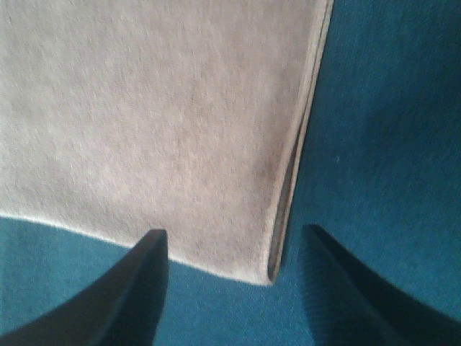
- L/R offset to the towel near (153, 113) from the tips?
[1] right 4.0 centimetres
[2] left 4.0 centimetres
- [2] left 4.0 centimetres
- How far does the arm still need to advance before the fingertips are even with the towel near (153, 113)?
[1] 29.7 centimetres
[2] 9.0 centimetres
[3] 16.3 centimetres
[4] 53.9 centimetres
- [2] 9.0 centimetres
